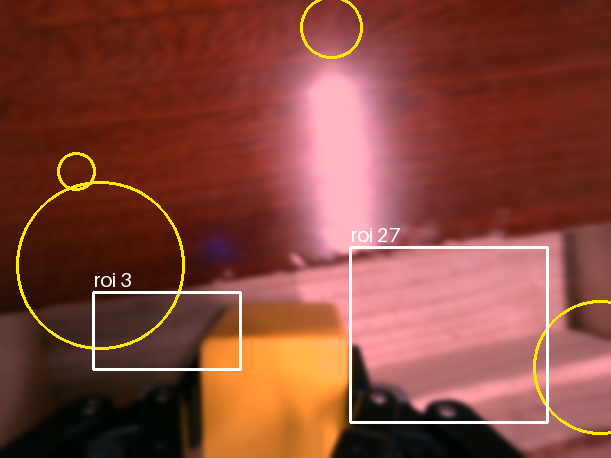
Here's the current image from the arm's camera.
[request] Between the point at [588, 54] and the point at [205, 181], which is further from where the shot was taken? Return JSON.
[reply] {"result": "point at [588, 54]"}
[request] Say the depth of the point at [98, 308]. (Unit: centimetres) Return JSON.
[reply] {"result_cm": 18.1}
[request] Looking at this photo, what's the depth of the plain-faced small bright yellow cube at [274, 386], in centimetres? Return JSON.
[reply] {"result_cm": 12.9}
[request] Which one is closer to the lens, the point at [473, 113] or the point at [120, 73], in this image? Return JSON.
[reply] {"result": "point at [120, 73]"}
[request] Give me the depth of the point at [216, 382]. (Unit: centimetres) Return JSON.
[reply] {"result_cm": 12.8}
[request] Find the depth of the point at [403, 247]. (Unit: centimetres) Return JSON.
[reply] {"result_cm": 11.6}
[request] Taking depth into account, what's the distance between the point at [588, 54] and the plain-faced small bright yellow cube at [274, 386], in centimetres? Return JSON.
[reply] {"result_cm": 15.9}
